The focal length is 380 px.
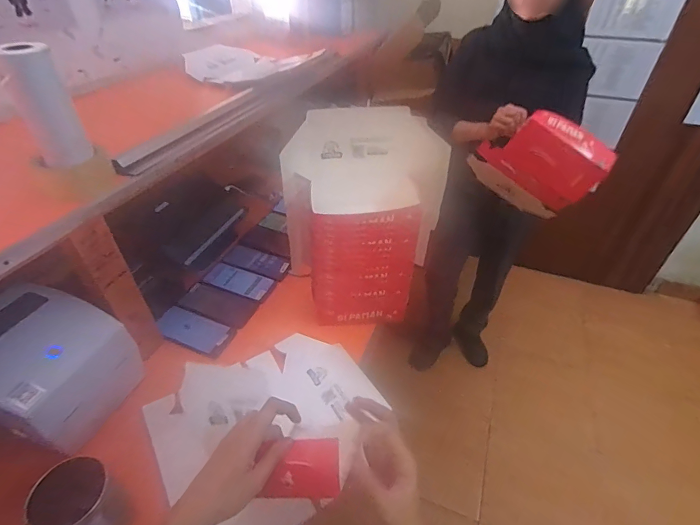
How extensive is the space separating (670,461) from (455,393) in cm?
81.4

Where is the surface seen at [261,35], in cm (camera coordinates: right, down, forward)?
(-32.0, -81.9, 136.7)

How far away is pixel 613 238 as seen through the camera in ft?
6.482

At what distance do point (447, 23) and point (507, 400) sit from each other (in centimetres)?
165.3

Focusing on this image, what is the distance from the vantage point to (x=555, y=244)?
86.16 inches

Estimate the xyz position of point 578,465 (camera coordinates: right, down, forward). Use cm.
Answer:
(91.7, 81.2, 152.2)

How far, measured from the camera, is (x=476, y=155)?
3.494ft

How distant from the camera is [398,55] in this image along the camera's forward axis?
129.2 cm

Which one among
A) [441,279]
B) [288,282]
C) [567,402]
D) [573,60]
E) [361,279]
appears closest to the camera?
[361,279]

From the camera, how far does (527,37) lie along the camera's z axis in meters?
1.048

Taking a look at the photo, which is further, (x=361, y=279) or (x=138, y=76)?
(x=138, y=76)

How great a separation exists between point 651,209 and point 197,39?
206.6 centimetres

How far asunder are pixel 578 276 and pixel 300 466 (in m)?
2.174

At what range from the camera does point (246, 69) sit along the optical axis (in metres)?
1.161

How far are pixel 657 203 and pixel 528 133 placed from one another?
1297 mm

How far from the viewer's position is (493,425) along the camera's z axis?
1.600 metres

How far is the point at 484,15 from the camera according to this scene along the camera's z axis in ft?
5.302

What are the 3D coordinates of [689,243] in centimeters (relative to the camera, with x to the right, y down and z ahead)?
(176.0, -9.6, 196.8)

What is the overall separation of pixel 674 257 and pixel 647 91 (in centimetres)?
92.0

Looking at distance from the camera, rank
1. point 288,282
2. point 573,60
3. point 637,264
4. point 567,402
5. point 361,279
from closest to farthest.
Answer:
1. point 361,279
2. point 288,282
3. point 573,60
4. point 567,402
5. point 637,264

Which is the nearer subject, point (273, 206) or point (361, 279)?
point (361, 279)

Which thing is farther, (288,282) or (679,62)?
(679,62)

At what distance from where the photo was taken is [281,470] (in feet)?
1.288
